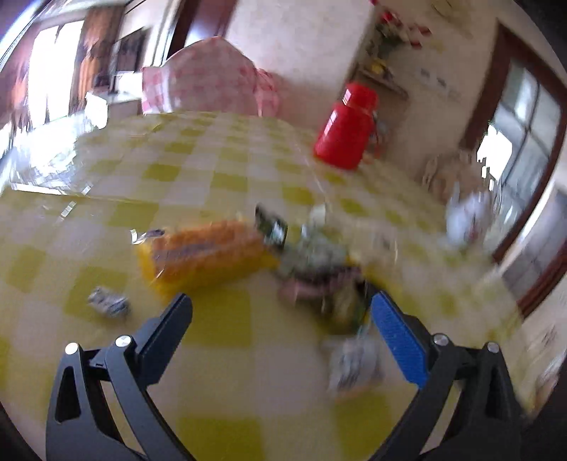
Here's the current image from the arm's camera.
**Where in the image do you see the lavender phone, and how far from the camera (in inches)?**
Not found

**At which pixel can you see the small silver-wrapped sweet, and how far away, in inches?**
(x=108, y=301), 4.6 inches

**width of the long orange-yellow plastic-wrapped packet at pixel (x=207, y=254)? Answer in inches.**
2.0

